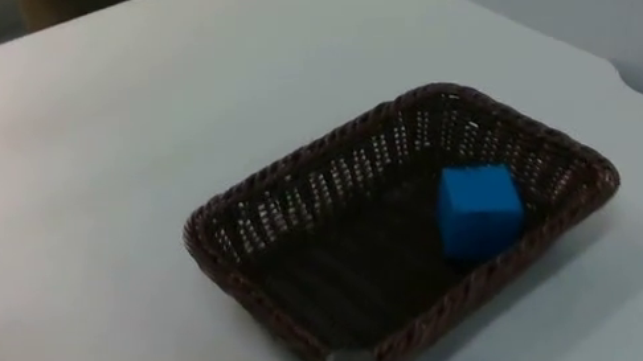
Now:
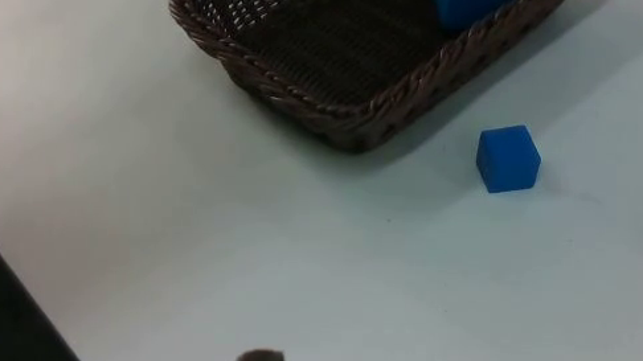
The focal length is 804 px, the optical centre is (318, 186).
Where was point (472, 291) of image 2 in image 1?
out of view
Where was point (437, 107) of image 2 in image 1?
[441, 340]
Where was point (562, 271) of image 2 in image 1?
out of view
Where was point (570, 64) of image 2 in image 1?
[572, 299]
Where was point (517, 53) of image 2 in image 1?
[520, 285]
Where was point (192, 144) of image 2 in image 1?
out of view
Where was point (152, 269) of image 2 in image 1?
out of view
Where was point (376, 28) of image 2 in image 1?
[382, 254]
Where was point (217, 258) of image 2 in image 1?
out of view
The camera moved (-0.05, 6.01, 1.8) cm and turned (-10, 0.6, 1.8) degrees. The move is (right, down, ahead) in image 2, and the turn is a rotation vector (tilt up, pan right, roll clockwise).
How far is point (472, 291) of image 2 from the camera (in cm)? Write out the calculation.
Match in image 1: out of view, so can't triangulate
Depth by eye ≈ 45.4 cm
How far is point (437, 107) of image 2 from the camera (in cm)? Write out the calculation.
Match in image 1: (441, 340)
Lens distortion: small
With the camera's turn undone = (441, 340) rotated by (10, -0.6, -1.8) degrees = (433, 194)
Disparity in y = 194 - 107 = 87 px
Pixels from centre = 194 - 186 = 8 px
Depth = (focal length * move down - pixels from centre * move ahead) / disparity = (804 * 6.01 - 8 * 1.8) / 87 = (4832.04 - 14.4) / 87 = 4817.64 / 87 = 55.4 cm
